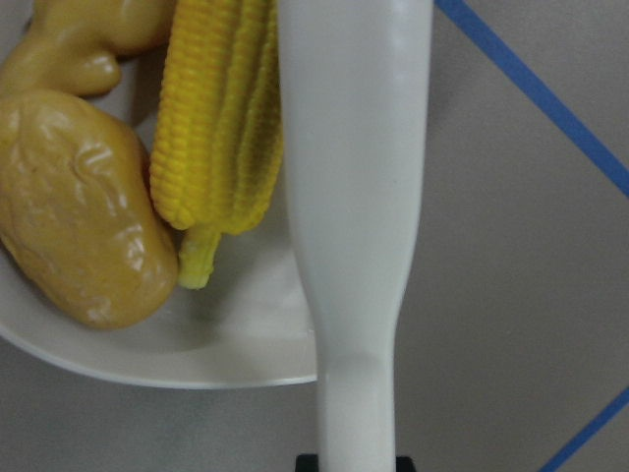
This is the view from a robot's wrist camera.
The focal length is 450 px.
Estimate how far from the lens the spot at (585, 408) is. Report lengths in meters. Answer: 0.292 m.
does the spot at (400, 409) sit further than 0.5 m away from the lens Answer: No.
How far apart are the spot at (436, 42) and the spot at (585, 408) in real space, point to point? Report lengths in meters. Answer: 0.245 m.
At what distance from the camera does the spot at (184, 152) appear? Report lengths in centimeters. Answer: 17.1 cm.
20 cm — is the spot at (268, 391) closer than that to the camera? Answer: No.
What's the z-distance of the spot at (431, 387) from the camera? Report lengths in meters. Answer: 0.278 m.
